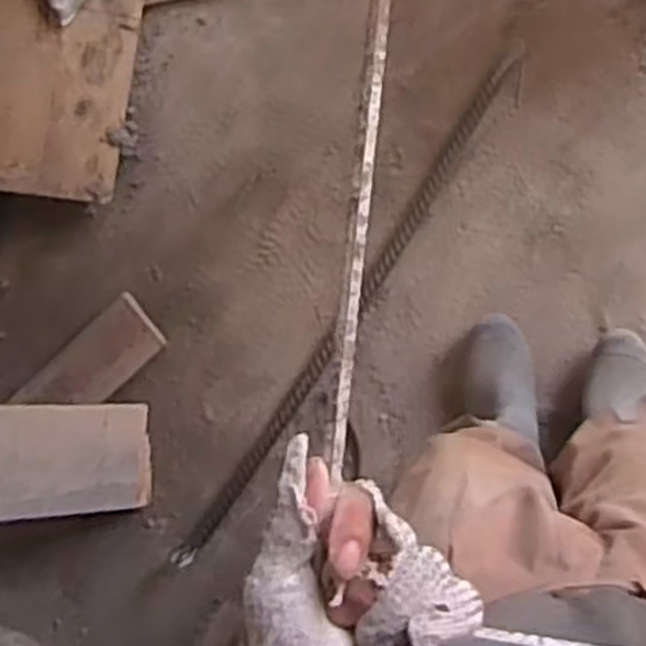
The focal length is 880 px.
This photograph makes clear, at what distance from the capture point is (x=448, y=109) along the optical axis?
1380 millimetres

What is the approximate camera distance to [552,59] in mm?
1338

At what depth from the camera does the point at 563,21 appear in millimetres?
1331

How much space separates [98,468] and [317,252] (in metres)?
0.47

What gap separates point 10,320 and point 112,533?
39.3cm

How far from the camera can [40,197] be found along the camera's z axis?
4.782 ft

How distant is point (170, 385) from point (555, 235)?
668 mm

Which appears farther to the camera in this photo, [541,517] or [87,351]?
[87,351]

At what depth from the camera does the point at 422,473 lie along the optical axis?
84.5cm

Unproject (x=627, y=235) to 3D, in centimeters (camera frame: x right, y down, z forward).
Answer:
(47.4, -13.6, 133.7)

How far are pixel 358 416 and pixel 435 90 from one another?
1.754ft

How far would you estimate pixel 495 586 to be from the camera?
0.63 m

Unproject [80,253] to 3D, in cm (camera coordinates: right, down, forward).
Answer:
(-39.9, -11.9, 148.7)

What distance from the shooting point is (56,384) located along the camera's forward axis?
1.48m

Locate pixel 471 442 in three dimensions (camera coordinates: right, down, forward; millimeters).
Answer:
(158, 124, 943)

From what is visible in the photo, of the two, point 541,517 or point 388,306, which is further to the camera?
point 388,306

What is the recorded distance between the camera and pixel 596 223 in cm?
133.8

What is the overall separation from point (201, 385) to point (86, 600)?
40.1 cm

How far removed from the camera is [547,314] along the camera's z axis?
53.87 inches

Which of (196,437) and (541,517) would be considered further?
(196,437)

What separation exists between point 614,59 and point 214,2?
661mm
